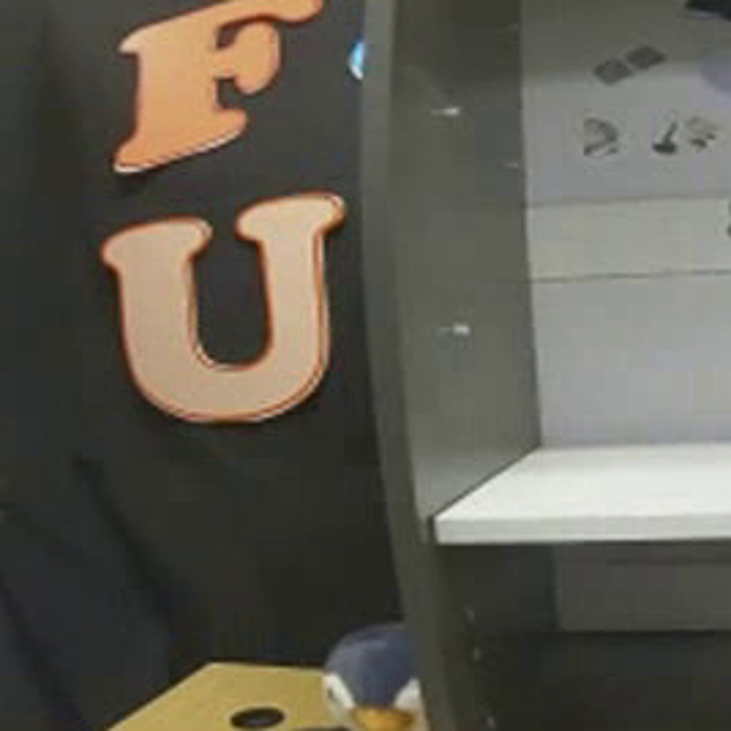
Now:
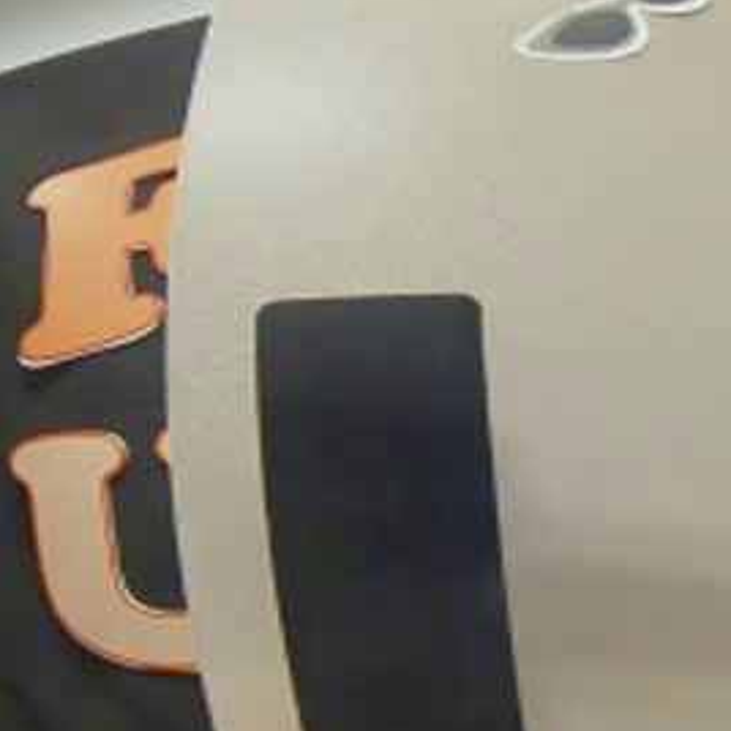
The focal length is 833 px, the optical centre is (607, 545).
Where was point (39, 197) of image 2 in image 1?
[131, 45]
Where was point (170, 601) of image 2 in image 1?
[243, 356]
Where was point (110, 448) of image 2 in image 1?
[194, 231]
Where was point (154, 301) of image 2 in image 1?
[239, 115]
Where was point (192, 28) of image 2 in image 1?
out of view
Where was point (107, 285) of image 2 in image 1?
[195, 105]
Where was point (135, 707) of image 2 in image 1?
[198, 463]
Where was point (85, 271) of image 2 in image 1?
[175, 97]
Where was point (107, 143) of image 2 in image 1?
out of view
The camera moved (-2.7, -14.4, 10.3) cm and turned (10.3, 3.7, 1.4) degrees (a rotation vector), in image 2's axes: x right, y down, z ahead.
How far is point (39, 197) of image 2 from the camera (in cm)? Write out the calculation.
Match in image 1: (131, 45)
Lens distortion: too large to triangulate
Depth by eye ~ 70.3 cm
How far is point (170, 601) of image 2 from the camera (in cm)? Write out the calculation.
Match in image 1: (243, 356)
Lens distortion: too large to triangulate
Depth by eye ~ 80.2 cm
